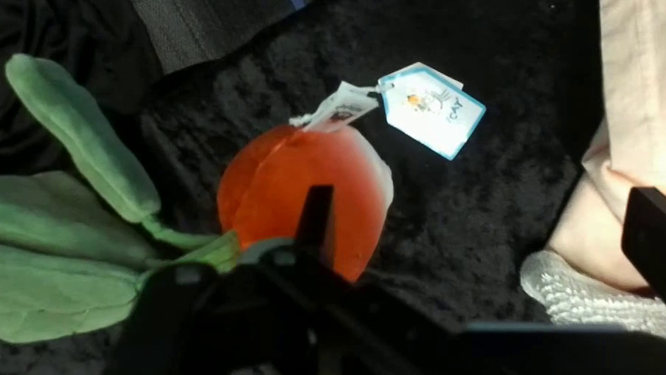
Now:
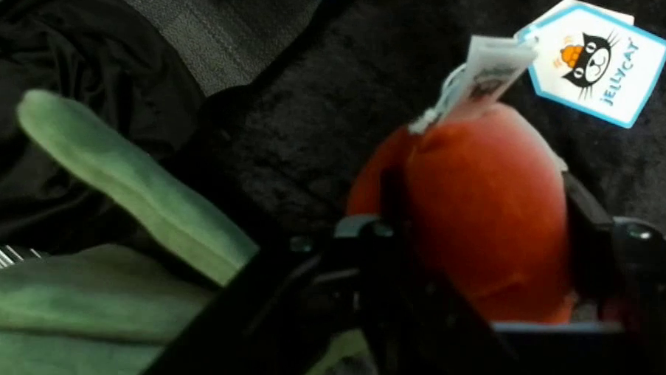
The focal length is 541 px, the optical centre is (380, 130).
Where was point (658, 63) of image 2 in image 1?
[475, 119]
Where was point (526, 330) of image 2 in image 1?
on the gripper
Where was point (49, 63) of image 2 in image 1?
[18, 11]
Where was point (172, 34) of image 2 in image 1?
[145, 9]
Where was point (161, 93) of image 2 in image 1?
[121, 62]
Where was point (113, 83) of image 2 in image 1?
[78, 42]
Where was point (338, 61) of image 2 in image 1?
[257, 71]
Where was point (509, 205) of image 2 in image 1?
[334, 185]
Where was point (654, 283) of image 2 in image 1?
on the gripper
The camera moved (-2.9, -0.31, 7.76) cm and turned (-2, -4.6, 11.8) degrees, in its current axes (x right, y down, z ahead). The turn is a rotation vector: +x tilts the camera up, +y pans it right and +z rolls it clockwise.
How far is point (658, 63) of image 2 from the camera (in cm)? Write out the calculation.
In image 1: (475, 119)
Lens distortion: small
Corrected for the turn = (475, 119) rotated by (2, 4.6, -11.8) degrees = (514, 76)
Shift in x = 514 − 658 = -144 px
Pixels from centre = 514 − 380 = 134 px
Depth = (focal length × move right − pixels from centre × move ahead) ÷ shift = (541 × (-2.9) − 134 × 7.76) ÷ (-144) = (-1568.9 − 1039.84) ÷ (-144) = -2608.74 ÷ (-144) = 18.1 cm
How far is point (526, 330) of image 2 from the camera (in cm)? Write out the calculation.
In image 1: it moves with the camera, so can't triangulate
Depth by eye ≈ 9.7 cm
